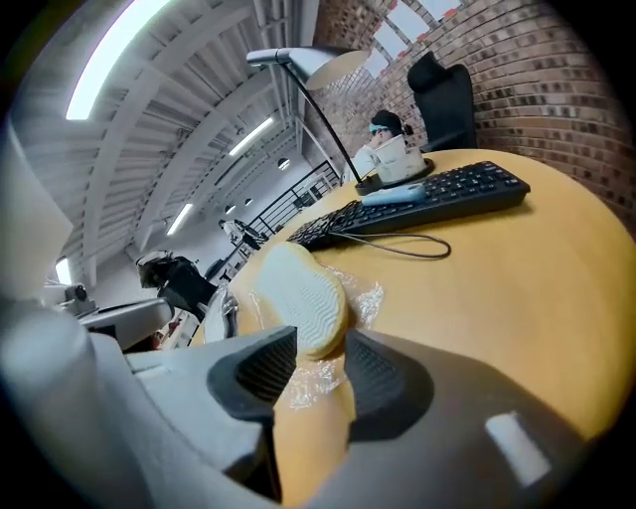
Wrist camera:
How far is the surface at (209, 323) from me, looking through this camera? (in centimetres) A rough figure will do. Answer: 29
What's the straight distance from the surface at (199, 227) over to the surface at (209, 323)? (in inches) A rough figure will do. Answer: 226
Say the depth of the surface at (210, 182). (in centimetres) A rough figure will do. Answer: 369
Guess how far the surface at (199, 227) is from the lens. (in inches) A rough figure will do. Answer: 171
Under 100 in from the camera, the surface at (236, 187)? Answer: nope
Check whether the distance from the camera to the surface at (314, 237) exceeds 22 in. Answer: nope
